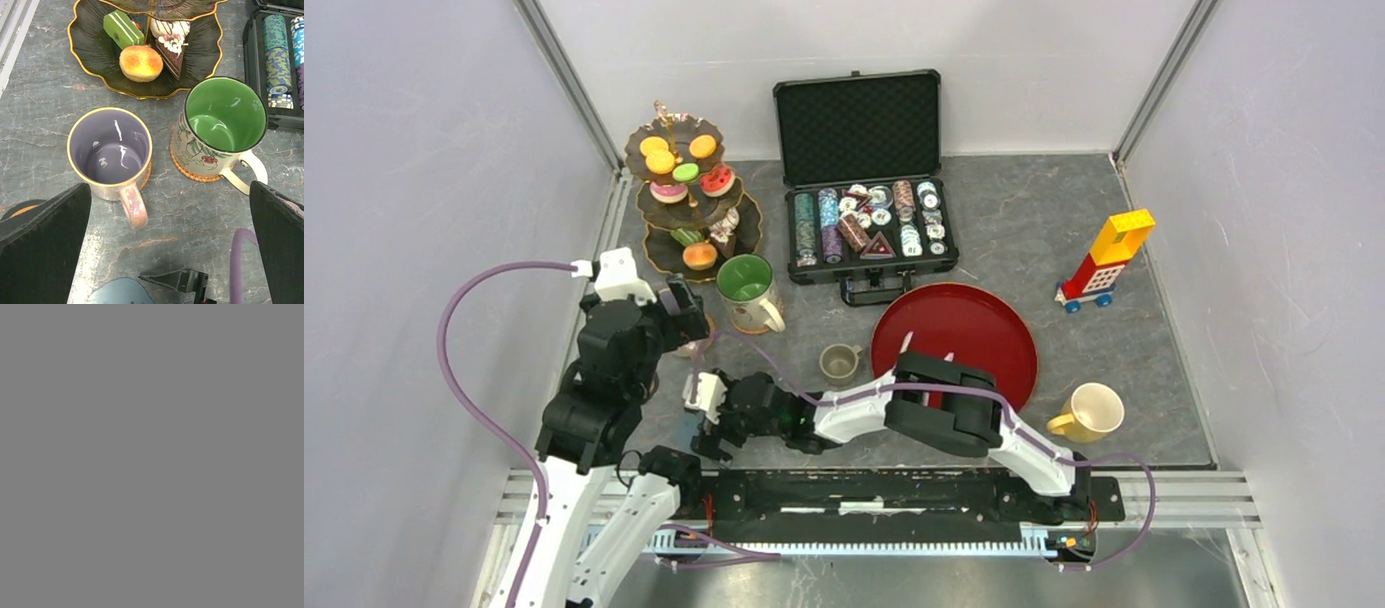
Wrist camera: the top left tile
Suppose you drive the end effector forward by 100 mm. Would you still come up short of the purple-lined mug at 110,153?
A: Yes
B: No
A
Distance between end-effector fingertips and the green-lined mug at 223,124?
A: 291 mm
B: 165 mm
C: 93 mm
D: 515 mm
A
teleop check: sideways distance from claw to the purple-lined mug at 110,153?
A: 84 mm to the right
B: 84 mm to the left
B
